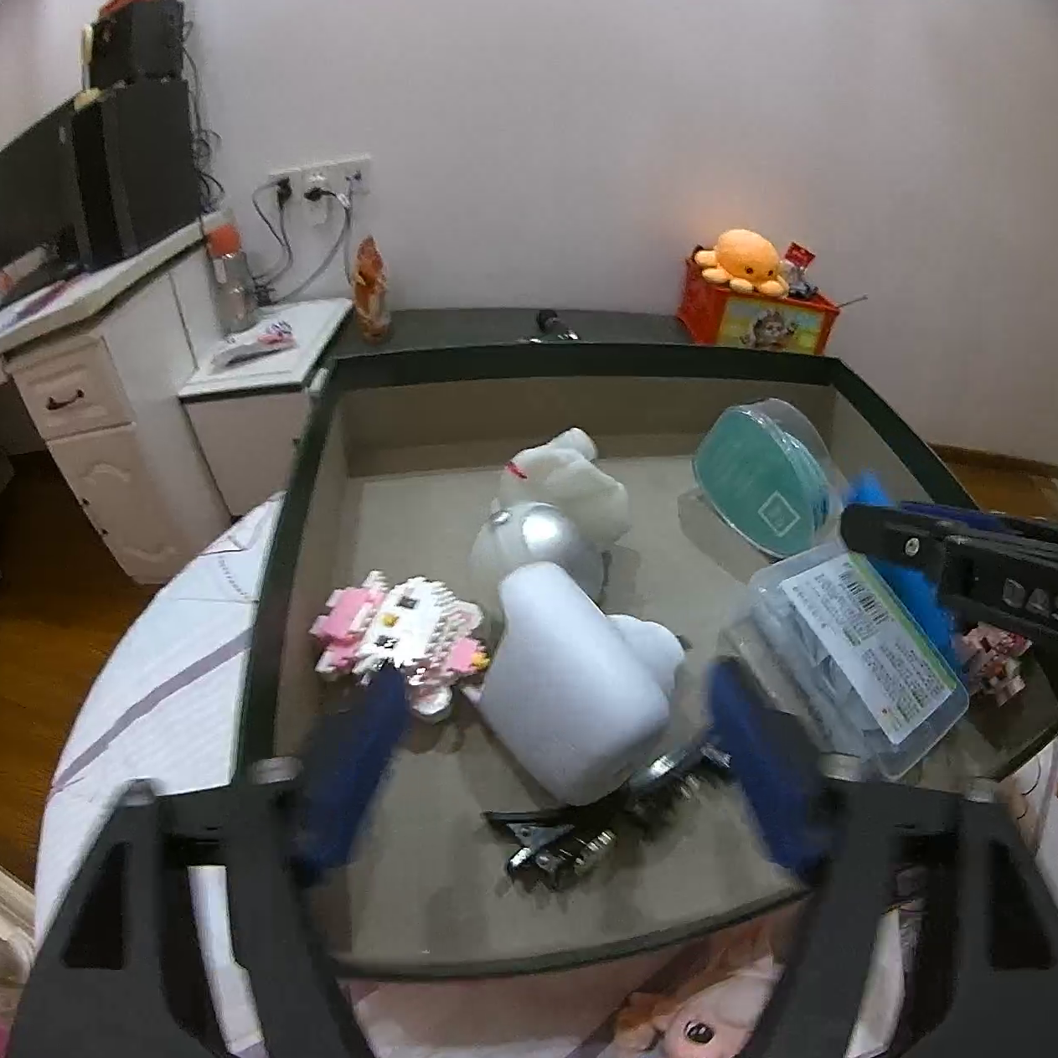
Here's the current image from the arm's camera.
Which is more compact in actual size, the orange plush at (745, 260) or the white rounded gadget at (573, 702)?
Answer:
the white rounded gadget
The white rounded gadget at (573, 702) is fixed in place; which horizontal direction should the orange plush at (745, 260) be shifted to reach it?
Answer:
left
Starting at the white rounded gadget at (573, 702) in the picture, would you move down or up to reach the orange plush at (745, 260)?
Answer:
up
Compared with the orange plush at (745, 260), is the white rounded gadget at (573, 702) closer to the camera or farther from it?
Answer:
closer
